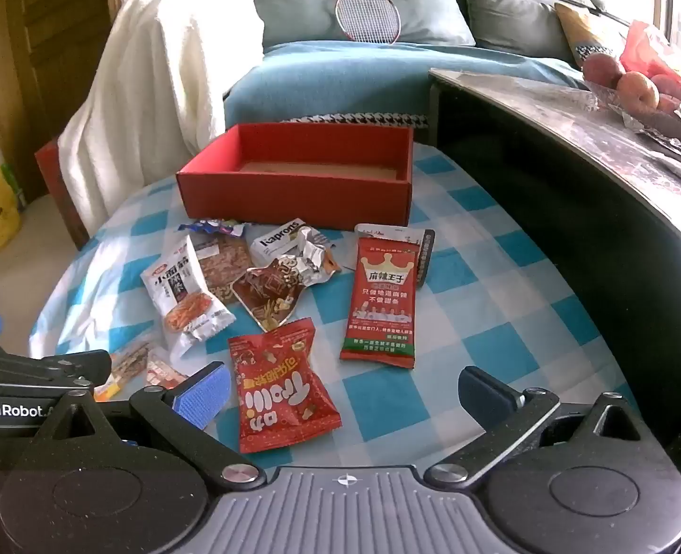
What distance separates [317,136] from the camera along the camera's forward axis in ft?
1.709

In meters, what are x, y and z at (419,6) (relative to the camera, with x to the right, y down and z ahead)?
(0.259, -0.903, 0.904)

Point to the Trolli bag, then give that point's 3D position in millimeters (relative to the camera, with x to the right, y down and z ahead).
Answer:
(282, 388), at (-46, 87, 265)

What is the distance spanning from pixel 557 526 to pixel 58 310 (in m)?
0.523

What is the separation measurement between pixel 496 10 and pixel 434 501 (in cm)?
151.6

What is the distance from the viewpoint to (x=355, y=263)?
0.370 meters

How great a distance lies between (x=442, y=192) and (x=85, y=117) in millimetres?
617

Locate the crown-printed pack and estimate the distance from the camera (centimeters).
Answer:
(383, 298), 31.8 centimeters

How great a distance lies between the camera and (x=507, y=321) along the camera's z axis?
0.308 meters

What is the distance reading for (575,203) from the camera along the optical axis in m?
0.288

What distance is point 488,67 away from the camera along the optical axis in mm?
568

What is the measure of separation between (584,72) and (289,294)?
0.618 meters

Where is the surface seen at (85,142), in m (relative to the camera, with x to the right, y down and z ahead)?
(-0.455, -0.243, 0.478)

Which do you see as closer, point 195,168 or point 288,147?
point 195,168

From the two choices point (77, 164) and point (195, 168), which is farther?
point (77, 164)

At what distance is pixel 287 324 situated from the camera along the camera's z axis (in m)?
0.293

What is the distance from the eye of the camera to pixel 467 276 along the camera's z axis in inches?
13.80

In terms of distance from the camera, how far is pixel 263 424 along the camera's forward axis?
0.247m

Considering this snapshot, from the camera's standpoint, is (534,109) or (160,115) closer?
(534,109)
